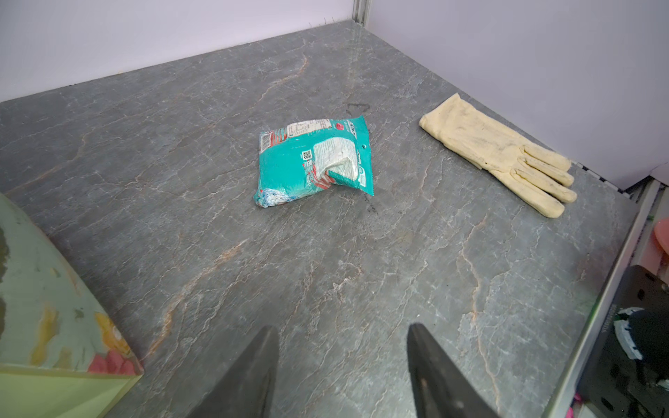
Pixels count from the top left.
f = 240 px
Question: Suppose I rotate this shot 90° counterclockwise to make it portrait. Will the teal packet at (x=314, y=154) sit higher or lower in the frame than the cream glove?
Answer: lower

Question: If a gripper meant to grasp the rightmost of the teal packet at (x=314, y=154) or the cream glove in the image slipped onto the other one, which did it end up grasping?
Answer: the teal packet

